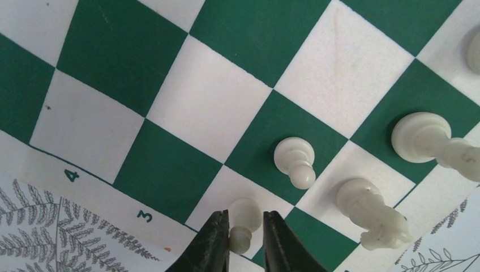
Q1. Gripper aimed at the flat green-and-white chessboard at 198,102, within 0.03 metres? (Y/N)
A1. N

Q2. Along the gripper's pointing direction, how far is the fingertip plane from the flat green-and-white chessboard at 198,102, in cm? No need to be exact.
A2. The forward offset of the flat green-and-white chessboard at 198,102 from the gripper's fingertips along the gripper's pointing direction is 2 centimetres.

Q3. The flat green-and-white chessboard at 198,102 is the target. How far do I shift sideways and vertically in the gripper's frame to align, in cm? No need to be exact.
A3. In the gripper frame, pointing the fingers straight at the flat green-and-white chessboard at 198,102 calls for a shift of 2 centimetres to the left and 4 centimetres up.

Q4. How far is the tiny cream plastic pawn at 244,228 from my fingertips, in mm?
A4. Measured at the fingertips, my distance to the tiny cream plastic pawn at 244,228 is 2 millimetres.

